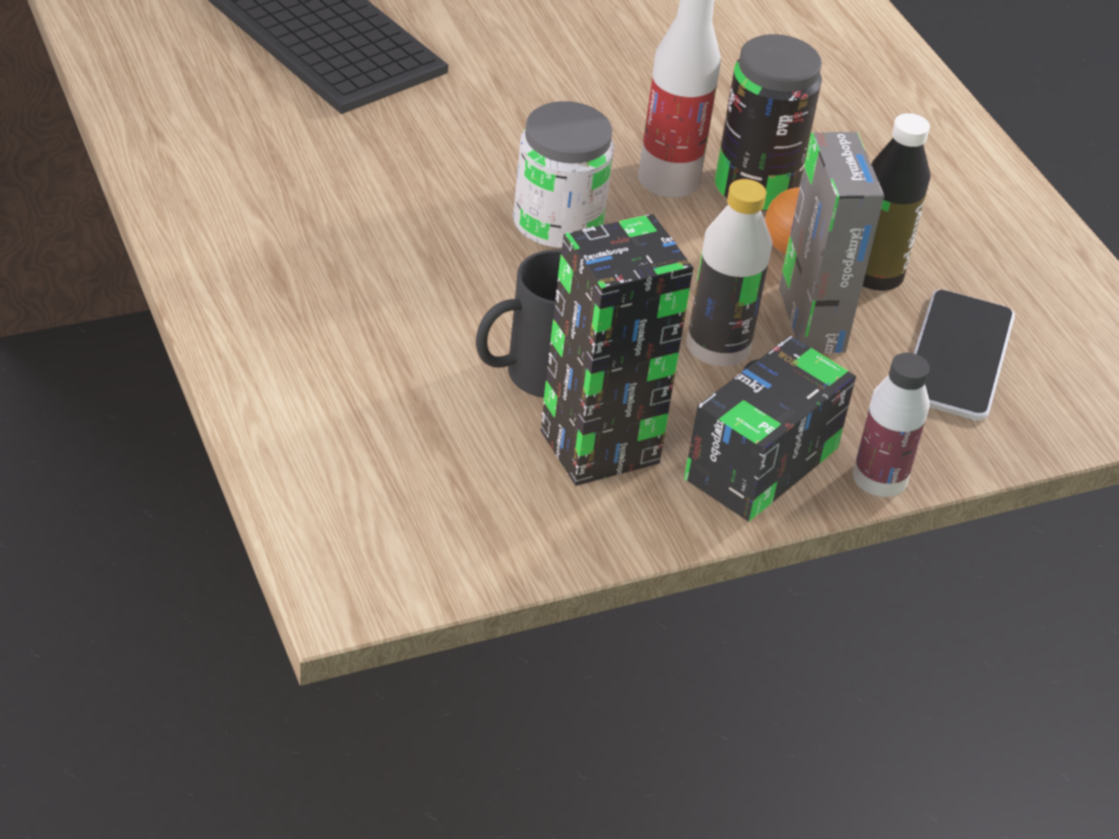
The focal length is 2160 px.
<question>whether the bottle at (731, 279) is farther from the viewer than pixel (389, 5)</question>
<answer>nope</answer>
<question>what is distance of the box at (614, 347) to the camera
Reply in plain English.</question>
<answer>Measured from the camera, the box at (614, 347) is 165 centimeters away.</answer>
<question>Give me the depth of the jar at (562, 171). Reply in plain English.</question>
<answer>The distance between the lens and the jar at (562, 171) is 190 centimeters.</answer>
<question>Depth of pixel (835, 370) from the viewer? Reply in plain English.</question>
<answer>The distance from the camera to pixel (835, 370) is 175 centimeters.</answer>
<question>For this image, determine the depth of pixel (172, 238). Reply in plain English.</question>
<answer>The camera depth at pixel (172, 238) is 193 centimeters.</answer>
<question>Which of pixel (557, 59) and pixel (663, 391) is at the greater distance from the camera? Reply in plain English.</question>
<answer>Between pixel (557, 59) and pixel (663, 391), the more distant from the lens is pixel (557, 59).</answer>
